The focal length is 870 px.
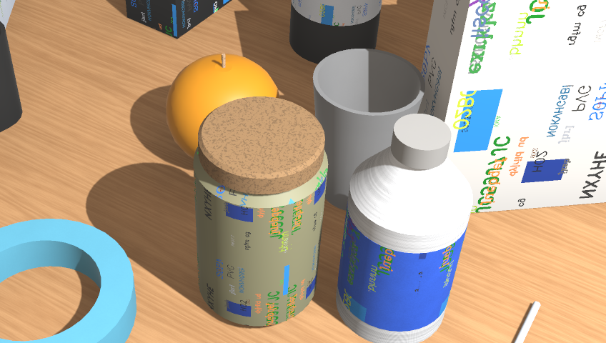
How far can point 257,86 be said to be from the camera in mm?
587

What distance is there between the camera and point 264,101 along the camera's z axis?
48.4 cm

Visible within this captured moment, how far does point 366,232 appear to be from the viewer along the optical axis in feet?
1.532

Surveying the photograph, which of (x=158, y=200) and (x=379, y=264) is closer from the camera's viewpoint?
(x=379, y=264)

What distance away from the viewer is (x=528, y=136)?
563 mm

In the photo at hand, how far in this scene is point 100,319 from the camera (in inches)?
19.33

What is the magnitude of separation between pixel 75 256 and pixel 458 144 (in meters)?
0.252

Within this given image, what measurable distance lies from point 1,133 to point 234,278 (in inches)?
10.00

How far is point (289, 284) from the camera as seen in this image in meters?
0.498

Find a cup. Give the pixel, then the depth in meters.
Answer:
(365, 92), 0.598 meters

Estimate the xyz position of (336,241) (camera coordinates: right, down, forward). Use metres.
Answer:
(0.022, 0.047, 0.579)

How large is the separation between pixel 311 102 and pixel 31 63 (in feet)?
0.760

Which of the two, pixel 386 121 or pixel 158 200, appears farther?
pixel 158 200

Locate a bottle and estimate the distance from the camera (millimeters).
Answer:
(403, 235), 454 millimeters

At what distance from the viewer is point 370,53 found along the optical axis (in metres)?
0.581

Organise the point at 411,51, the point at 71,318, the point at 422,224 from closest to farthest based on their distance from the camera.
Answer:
the point at 422,224 < the point at 71,318 < the point at 411,51

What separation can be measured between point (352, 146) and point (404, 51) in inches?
8.80

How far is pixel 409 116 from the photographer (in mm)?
458

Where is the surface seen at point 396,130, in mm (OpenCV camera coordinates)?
(48, -21, 449)

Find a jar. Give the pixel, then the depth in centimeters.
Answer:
(259, 209), 45.0 centimeters
